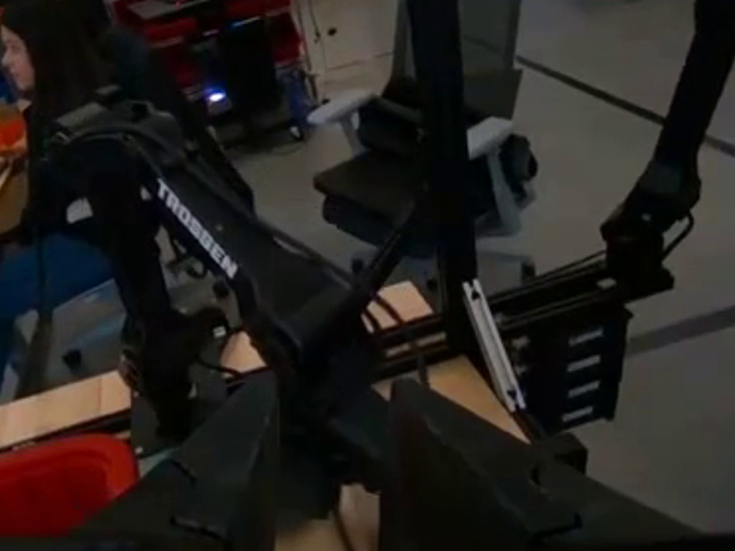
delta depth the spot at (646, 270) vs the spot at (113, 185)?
Just about 34.1 centimeters.

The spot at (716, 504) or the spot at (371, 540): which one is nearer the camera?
The closer one is the spot at (371, 540).

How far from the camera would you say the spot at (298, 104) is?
Maybe 415.3 centimeters.

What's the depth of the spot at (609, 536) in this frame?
Looks like 5.9 centimeters.

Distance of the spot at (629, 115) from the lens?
Close to 369.2 centimeters.

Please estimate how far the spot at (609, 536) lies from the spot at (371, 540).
~61.3 centimeters

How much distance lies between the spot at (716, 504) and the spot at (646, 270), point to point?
Straight line: 108.8 centimeters.

